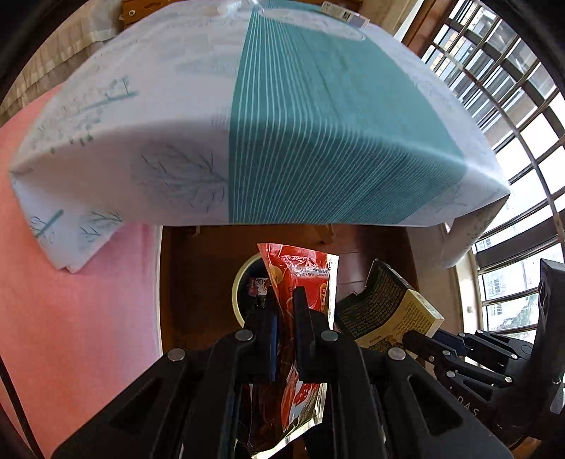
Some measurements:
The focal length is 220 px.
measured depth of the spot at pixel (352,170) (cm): 15.5
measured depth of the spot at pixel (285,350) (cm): 9.9
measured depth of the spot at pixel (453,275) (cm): 56.0
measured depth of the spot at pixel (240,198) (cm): 18.3
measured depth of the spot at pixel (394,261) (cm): 86.5
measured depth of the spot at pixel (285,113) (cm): 11.7
